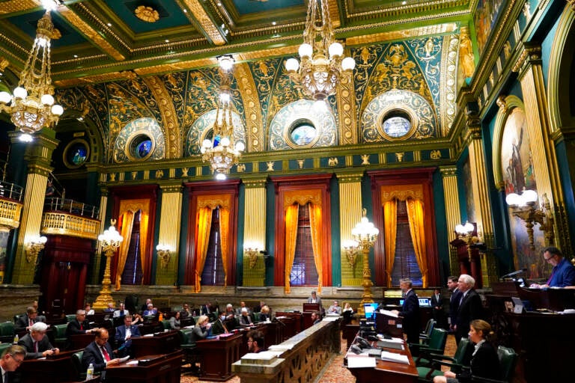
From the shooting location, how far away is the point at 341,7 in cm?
955

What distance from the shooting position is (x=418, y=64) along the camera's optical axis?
13.4 m

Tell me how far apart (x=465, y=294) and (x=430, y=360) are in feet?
3.21

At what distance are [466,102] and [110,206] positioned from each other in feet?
46.4

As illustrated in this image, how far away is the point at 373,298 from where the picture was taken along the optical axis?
12.8 metres

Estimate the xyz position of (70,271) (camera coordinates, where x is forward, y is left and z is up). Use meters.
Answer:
(15.48, 8.58, -3.15)

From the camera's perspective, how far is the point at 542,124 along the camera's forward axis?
6.22 meters

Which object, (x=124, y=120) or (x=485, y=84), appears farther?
(x=124, y=120)

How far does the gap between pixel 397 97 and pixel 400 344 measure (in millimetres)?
11477

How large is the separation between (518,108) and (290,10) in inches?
253

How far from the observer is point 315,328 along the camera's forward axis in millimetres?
5977

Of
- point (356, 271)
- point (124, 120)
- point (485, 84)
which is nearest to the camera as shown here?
point (485, 84)

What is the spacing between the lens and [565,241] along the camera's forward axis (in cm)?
557

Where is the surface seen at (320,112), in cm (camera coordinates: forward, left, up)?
(1504, -128, 303)

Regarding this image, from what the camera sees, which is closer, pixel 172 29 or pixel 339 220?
pixel 172 29

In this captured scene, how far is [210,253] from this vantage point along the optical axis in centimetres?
1520

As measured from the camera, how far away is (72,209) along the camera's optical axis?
51.8ft

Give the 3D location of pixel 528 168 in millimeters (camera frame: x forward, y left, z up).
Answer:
(7059, -4328, 411)

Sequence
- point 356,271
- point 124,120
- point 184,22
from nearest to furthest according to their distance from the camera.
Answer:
point 184,22 < point 356,271 < point 124,120

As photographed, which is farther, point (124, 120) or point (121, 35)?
point (124, 120)

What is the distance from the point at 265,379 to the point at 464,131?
34.4ft

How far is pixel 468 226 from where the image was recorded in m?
10.1

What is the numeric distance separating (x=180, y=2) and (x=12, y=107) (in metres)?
4.50
